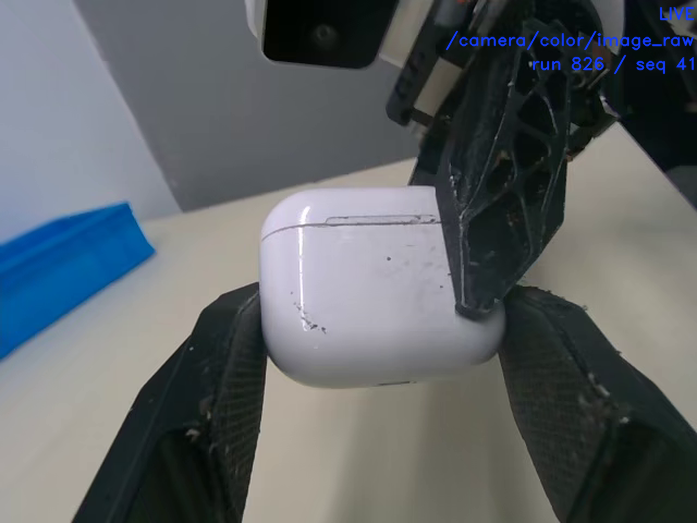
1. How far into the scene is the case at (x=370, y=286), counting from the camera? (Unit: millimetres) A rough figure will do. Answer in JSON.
{"result_mm": 85}
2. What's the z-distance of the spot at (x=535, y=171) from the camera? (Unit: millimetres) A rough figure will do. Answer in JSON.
{"result_mm": 87}
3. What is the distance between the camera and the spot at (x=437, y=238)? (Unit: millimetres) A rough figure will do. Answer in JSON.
{"result_mm": 91}
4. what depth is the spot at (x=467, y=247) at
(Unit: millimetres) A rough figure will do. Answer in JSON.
{"result_mm": 83}
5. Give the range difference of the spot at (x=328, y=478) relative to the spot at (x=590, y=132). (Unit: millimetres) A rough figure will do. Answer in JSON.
{"result_mm": 42}
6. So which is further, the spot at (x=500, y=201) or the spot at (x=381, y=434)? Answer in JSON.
{"result": "spot at (x=381, y=434)"}
